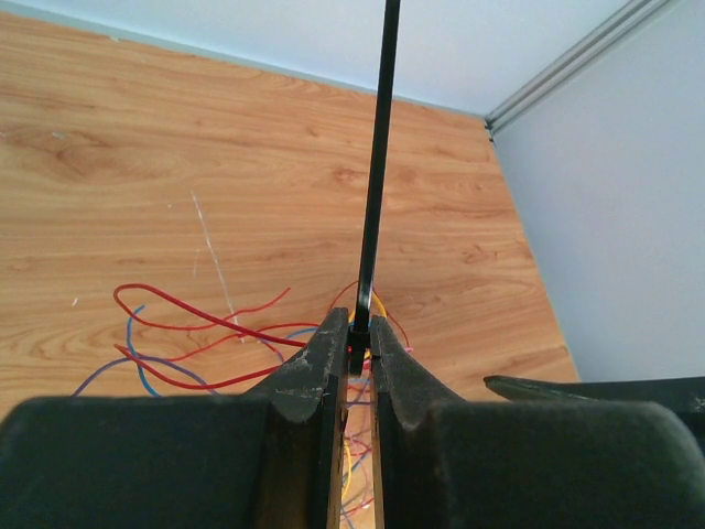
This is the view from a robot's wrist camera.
The range from the camera to pixel <337, 116> is sixty-one centimetres.
The range from the camera to pixel <597, 255> is seventy-four centimetres.
The range from the camera to pixel <660, 511> is three centimetres.
The range from the camera to pixel <530, 345> is sixty-seven centimetres.
The range from the camera to pixel <563, 100> is seventy-seven centimetres.
The range from the camera to pixel <587, 193> is seventy-five centimetres.
Measured from the camera, pixel <685, 228> is sixty-three centimetres away.
Measured point to point, pixel <563, 100> and pixel <587, 193> are eighteen centimetres apart.
